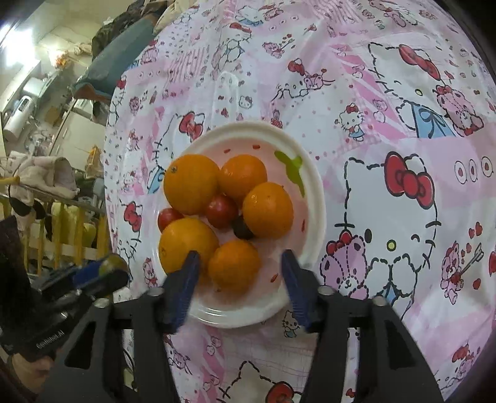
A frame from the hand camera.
the depth at the small orange seen at column 234, row 265? (in centimeters) No need to be exact.
approximately 13 centimeters
Estimate the camera's range to the white plate seen at column 313, row 192. (in centimeters) No need to be exact.
approximately 13 centimeters
For my lab report, what is the width of the small orange seen at column 234, row 265? (in centimeters) No need to be exact.
approximately 4 centimeters
How far does the white plate seen at column 313, row 192 sit from the small orange seen at column 234, row 265? (in centimeters) No need to be exact.
approximately 8 centimeters
